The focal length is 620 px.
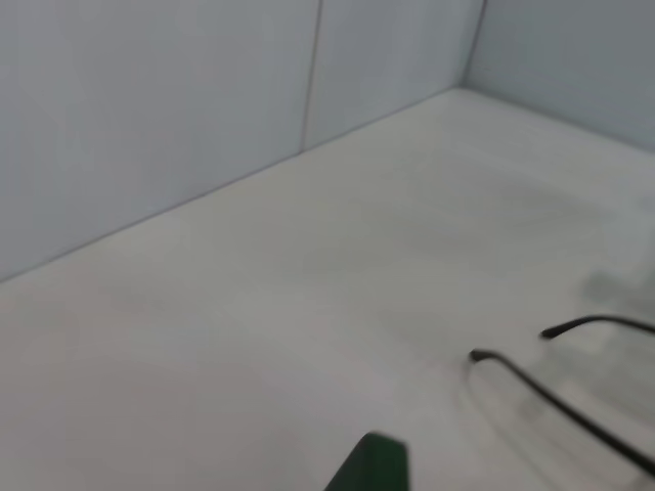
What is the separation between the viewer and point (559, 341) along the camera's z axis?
43.7 centimetres

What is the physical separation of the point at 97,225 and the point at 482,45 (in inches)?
23.84

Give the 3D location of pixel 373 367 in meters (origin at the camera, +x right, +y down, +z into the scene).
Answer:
(0.032, 0.074, 0.385)

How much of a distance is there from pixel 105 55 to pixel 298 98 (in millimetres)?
221

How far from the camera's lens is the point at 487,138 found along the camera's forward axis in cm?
74.8

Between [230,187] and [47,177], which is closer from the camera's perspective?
[47,177]

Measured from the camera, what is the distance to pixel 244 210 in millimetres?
521

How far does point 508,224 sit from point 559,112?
0.329 m

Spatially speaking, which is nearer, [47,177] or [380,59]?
[47,177]

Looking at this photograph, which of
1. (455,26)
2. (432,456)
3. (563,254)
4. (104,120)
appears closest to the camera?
(432,456)

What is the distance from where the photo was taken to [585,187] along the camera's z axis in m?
0.672

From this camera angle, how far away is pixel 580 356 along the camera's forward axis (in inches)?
16.78

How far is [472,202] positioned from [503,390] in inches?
10.02

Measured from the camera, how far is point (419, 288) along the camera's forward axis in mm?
464

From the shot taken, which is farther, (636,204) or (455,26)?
(455,26)

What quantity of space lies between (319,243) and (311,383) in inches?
6.06

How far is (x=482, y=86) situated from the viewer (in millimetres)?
867

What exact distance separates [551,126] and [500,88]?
87 millimetres

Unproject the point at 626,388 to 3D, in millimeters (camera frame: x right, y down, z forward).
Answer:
(197, 90, 406)

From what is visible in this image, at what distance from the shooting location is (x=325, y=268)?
1.535 ft

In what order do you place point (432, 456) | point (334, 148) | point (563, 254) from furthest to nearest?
point (334, 148)
point (563, 254)
point (432, 456)

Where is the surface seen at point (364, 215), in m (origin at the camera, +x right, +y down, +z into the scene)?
(0.039, -0.029, 0.547)

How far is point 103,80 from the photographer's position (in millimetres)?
387
